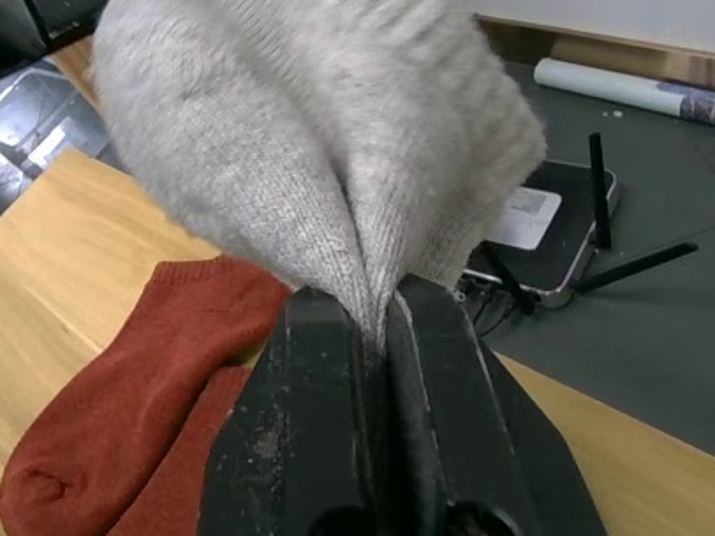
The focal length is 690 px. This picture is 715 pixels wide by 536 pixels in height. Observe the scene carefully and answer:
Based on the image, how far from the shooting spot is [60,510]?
0.30 meters

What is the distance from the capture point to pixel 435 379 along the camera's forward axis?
0.07 meters

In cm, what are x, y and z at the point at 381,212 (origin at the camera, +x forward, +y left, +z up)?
(9.2, -0.3, 0.7)

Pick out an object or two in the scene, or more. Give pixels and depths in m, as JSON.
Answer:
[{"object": "grey sock", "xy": [317, 101], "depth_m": 0.103}]

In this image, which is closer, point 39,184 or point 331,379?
point 331,379

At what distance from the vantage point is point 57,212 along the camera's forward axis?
475 millimetres

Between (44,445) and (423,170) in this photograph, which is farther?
(44,445)

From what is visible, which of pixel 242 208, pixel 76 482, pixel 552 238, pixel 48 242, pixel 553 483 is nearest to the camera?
pixel 553 483

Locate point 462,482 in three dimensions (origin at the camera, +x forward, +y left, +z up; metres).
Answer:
(0.061, -0.009, -0.018)

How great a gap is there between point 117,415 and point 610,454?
0.729 ft

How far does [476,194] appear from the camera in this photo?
0.11 metres

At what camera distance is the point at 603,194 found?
2.916 ft

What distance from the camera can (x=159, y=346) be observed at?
0.35m

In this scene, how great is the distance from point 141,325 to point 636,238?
77.5 cm

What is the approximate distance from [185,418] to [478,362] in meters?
0.27

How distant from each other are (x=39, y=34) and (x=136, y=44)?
0.180ft

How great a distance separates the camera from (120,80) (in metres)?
0.10

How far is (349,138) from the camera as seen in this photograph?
3.91 inches
